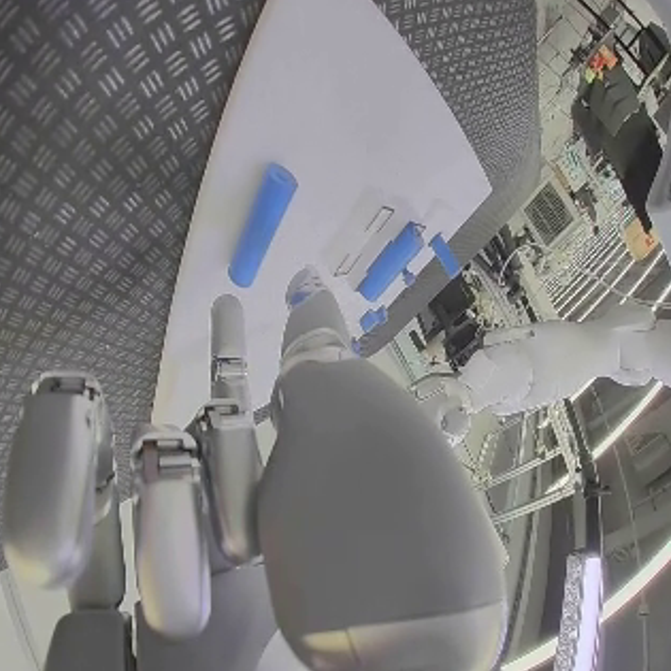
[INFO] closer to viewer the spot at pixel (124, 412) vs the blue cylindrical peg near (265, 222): blue cylindrical peg near (265, 222)
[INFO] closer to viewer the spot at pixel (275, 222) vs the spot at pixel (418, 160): spot at pixel (275, 222)
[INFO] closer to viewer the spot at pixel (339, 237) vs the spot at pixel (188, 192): spot at pixel (188, 192)
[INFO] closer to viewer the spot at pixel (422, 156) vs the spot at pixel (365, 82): spot at pixel (365, 82)
